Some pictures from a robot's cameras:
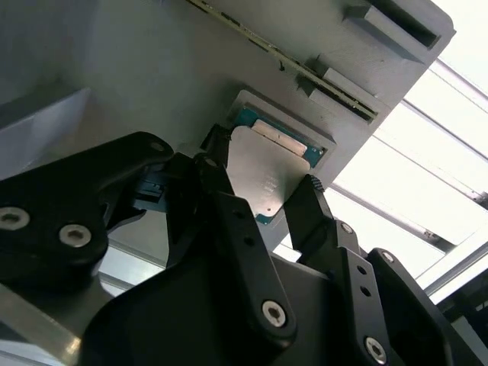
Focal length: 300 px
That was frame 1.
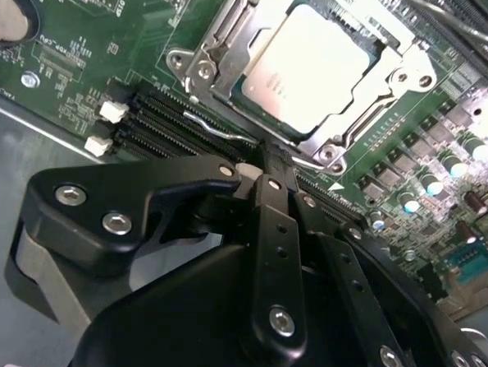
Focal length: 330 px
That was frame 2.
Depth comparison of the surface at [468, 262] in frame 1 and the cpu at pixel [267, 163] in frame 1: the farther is the surface at [468, 262] in frame 1.
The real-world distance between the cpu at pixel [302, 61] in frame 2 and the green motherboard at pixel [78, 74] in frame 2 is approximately 102 millimetres.
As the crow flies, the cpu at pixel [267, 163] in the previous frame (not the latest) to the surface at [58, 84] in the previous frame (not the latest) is 113 millimetres.
